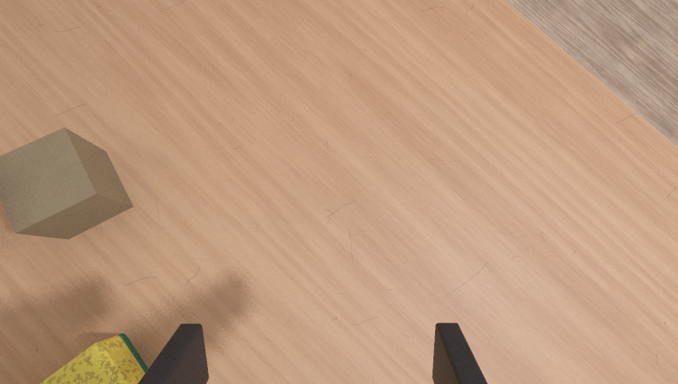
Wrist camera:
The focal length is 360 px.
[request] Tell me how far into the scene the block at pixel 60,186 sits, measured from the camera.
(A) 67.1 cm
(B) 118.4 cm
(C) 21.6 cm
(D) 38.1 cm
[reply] (C)
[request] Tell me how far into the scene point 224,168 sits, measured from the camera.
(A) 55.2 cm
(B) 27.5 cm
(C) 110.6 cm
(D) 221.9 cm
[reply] (B)
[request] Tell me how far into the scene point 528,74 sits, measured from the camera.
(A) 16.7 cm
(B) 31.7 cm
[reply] (B)
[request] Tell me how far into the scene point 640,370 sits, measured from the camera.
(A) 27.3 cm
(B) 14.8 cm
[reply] (A)
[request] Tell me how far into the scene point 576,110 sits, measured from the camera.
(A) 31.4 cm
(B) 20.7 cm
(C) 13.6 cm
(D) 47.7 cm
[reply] (A)
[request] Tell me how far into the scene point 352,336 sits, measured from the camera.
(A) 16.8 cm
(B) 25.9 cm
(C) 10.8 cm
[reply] (B)
